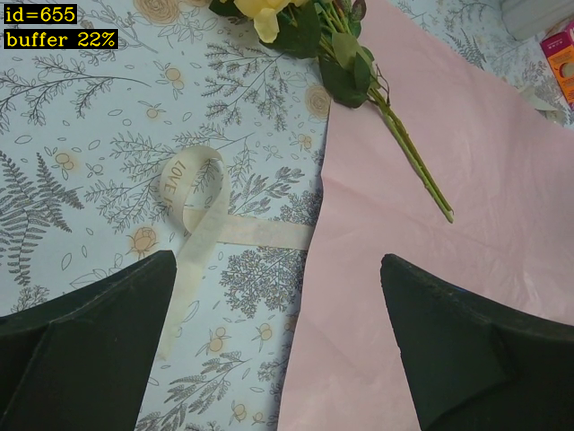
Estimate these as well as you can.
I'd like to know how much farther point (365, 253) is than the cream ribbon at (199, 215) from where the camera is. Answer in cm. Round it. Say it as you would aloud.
eight centimetres
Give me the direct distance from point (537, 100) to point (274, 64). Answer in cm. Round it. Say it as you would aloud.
fifty-three centimetres
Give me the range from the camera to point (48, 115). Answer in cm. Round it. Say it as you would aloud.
twenty-six centimetres
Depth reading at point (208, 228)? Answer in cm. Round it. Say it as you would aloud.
thirty centimetres
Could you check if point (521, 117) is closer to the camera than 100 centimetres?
yes
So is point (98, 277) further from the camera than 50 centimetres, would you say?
no
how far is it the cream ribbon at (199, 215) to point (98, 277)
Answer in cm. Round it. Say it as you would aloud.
nine centimetres
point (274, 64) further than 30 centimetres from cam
yes
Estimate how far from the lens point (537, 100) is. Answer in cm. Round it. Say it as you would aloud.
sixty-one centimetres
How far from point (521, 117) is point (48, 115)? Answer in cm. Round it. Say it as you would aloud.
sixty-five centimetres
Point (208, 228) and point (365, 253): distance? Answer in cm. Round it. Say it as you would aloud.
eighteen centimetres
